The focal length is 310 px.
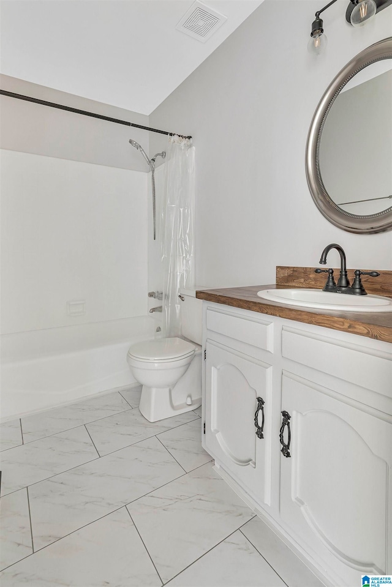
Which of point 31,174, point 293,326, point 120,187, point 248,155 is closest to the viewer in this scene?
point 293,326

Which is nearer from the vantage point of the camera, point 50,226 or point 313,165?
point 313,165

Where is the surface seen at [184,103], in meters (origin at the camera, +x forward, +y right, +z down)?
(2.43, -0.09, -1.48)

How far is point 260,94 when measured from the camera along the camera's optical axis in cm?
170

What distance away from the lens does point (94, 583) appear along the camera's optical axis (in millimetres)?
976

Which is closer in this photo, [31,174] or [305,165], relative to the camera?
[305,165]

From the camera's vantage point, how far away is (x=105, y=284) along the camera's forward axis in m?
2.93

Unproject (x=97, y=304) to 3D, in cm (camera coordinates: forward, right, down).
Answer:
(288, -91, 10)

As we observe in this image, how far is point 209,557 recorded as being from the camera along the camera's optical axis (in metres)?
1.06

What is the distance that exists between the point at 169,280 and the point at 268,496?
152 centimetres

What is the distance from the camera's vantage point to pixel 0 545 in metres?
1.10

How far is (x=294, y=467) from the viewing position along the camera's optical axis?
0.99m

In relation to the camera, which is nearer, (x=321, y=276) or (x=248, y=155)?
(x=321, y=276)

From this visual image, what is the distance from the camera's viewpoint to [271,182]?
1.64 meters

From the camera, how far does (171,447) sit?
167cm

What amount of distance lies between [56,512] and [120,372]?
3.77ft

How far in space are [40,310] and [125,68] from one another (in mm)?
1983

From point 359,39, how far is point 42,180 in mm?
2317

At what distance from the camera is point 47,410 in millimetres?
2053

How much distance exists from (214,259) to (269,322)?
1148 mm

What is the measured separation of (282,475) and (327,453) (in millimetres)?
241

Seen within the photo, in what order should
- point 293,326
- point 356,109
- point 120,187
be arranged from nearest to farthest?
point 293,326
point 356,109
point 120,187

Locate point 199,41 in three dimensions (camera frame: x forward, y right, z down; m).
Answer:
(2.01, 0.03, -1.62)
